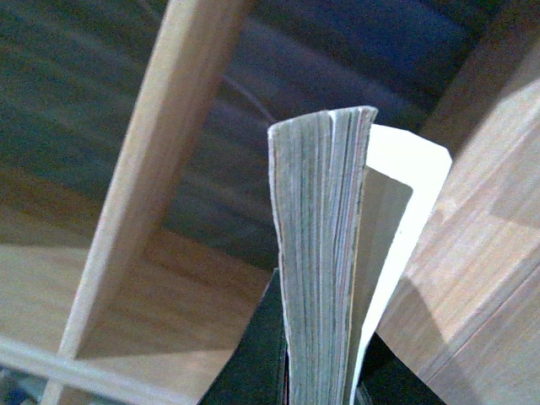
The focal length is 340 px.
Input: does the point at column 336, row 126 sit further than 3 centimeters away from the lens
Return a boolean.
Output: true
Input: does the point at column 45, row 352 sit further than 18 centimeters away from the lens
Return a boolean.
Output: true
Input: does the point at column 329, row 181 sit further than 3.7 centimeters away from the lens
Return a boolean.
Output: true
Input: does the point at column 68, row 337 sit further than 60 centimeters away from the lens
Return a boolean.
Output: false
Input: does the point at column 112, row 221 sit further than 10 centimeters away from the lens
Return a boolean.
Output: true
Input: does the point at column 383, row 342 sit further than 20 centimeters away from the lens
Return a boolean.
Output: false
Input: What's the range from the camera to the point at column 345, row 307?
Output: The point at column 345, row 307 sits about 6.7 centimeters away.
